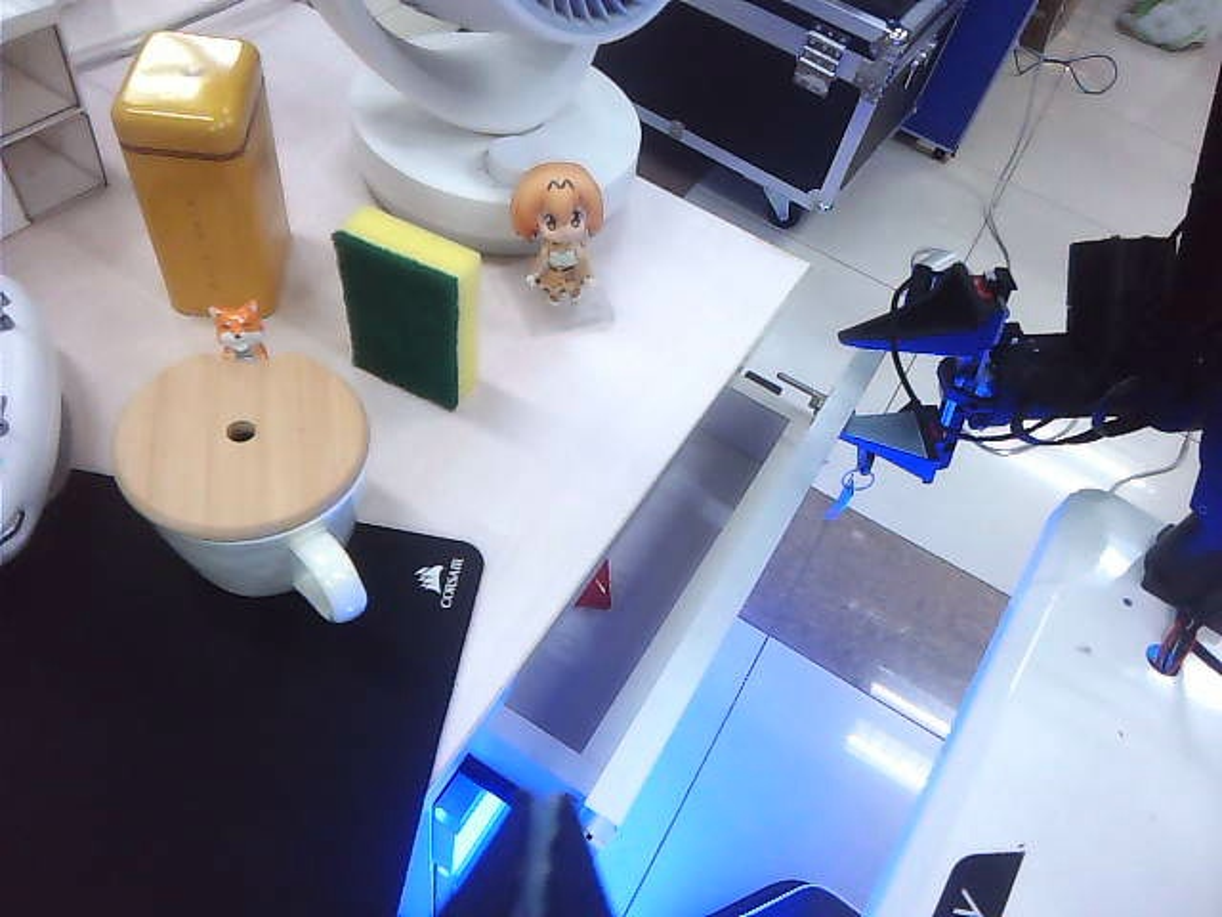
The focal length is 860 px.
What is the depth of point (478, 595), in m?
0.45
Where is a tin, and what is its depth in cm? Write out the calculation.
Pixel: (199, 172)
Edges: (132, 186), (277, 162)
Span in the image = sqrt((277 - 132)^2 + (186 - 162)^2) = 147 px
Physical span: about 8.3 cm
Distance from the camera = focal length * physical span / span in the image = 860 * 8.3 / 147 = 48.6 cm
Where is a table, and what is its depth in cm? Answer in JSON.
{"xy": [631, 363], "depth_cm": 56.7}
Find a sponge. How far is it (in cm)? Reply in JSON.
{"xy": [407, 304], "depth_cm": 46.8}
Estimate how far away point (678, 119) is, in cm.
181.3
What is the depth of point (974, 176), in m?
2.09
